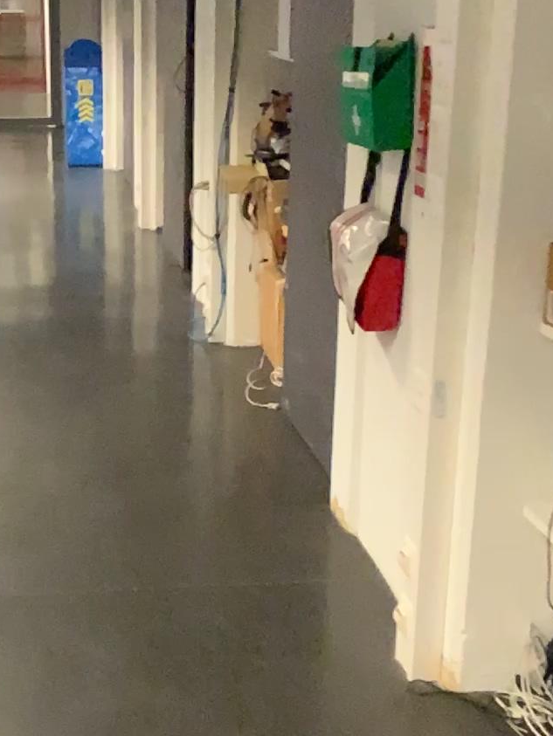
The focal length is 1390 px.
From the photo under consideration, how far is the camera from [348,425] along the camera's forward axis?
13.2 feet

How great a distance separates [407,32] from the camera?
11.6 ft

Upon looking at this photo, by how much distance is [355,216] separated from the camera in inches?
146

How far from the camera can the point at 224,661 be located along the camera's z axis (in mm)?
3236

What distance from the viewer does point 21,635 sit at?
3316mm

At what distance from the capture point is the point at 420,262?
10.2 ft

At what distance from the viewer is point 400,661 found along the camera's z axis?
3.26 meters

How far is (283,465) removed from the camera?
4633mm

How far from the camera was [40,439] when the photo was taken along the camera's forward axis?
4774 millimetres
